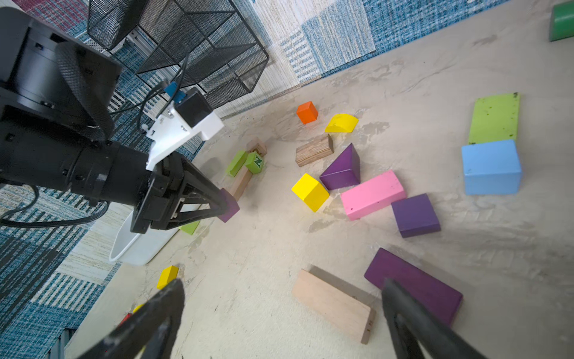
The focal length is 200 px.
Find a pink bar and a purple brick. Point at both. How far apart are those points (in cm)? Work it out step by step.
Pink bar: pixel (375, 193), depth ≈ 21.2 cm
Purple brick: pixel (441, 299), depth ≈ 13.9 cm
Offset in the image plane ≈ 6.5 cm
Depth offset = 21.2 - 13.9 = 7.3 cm
Total distance = √(offset in the image plane² + depth offset²) = √(6.5² + 7.3²) = 9.8 cm
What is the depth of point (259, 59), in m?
0.521
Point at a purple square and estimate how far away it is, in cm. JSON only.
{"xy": [415, 216], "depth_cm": 17.7}
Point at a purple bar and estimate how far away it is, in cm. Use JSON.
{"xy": [232, 203], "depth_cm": 29.3}
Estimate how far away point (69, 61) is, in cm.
15.6
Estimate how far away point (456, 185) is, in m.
0.185
